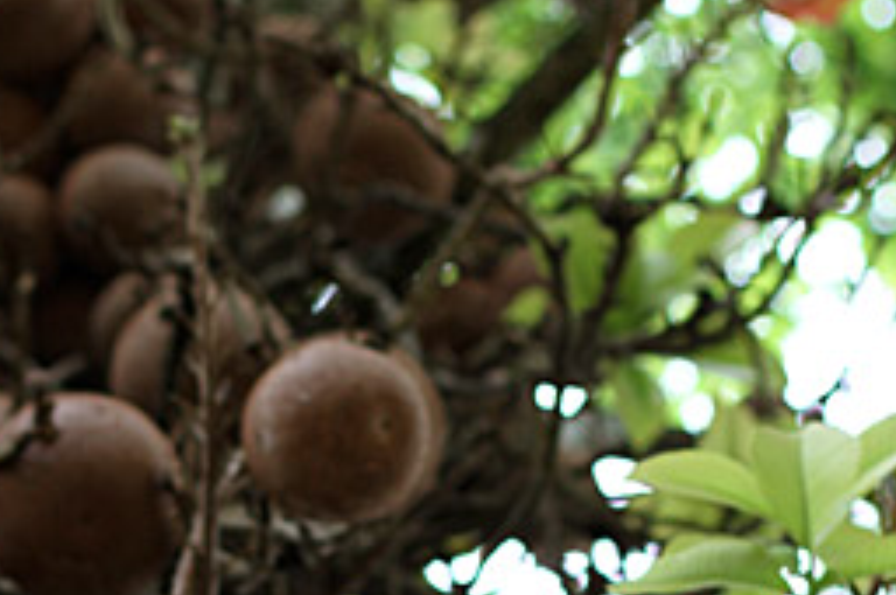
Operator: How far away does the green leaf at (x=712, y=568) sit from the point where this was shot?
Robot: 2173 millimetres
